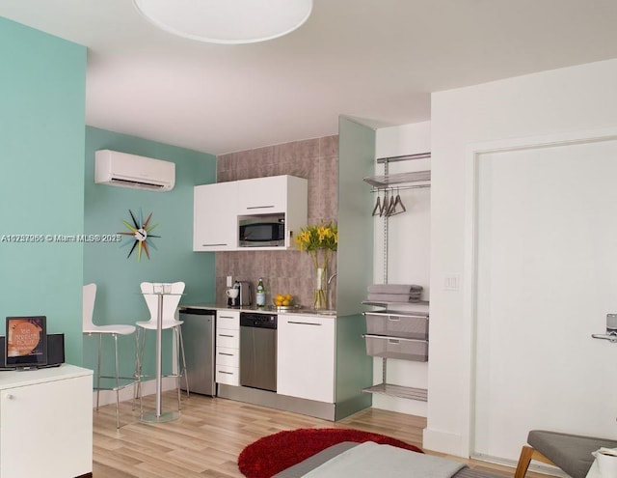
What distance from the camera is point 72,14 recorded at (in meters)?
2.86

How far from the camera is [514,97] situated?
3.81 m

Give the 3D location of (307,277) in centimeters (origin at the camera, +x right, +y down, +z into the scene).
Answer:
(-2, 41, 572)

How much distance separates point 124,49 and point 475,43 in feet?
6.96

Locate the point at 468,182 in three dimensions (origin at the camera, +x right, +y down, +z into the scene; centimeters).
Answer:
(117, -42, 398)

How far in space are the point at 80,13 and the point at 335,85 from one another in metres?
1.79

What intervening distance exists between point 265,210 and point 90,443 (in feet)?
10.3

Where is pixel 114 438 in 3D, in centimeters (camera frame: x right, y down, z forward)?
(-153, 157, 426)

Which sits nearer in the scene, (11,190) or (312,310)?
(11,190)

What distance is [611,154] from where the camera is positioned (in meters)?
3.54

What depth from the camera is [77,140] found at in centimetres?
328

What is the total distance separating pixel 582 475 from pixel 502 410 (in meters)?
1.29

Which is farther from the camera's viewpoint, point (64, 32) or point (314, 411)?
point (314, 411)

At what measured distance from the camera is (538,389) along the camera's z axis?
3.72 metres

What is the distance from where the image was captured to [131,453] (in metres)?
3.94

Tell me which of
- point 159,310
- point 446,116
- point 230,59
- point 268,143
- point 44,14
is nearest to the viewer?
point 44,14

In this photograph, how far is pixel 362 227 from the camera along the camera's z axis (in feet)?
17.1

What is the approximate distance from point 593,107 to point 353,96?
5.55ft

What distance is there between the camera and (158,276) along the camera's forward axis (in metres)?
5.89

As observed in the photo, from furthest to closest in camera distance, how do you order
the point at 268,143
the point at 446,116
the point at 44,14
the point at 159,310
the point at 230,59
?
the point at 268,143 → the point at 159,310 → the point at 446,116 → the point at 230,59 → the point at 44,14

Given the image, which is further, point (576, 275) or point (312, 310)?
point (312, 310)

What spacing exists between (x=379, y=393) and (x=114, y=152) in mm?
3330

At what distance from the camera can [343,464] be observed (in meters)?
2.30
